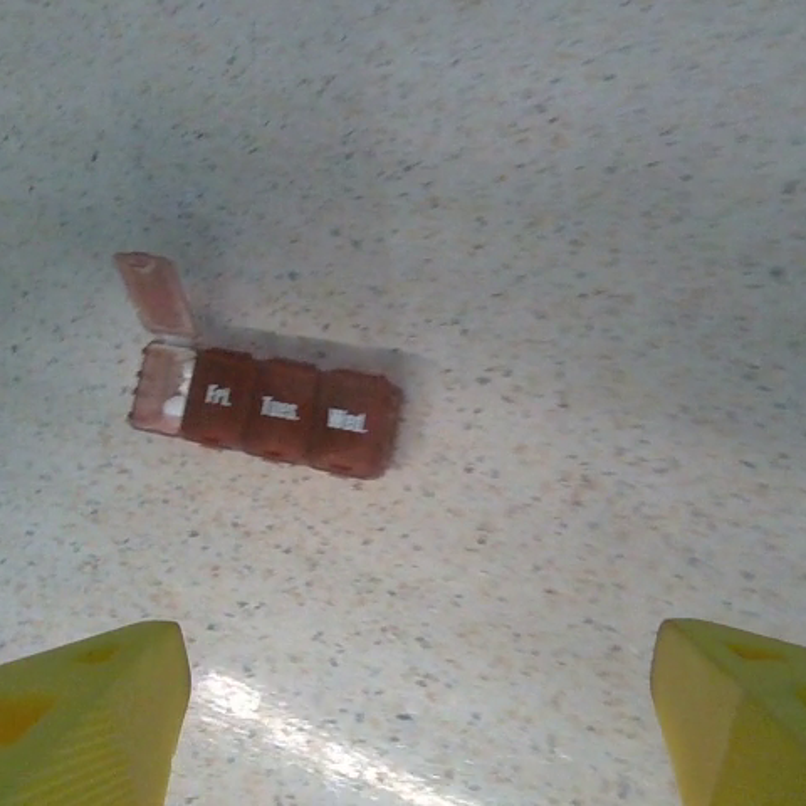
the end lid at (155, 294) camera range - 10 in.
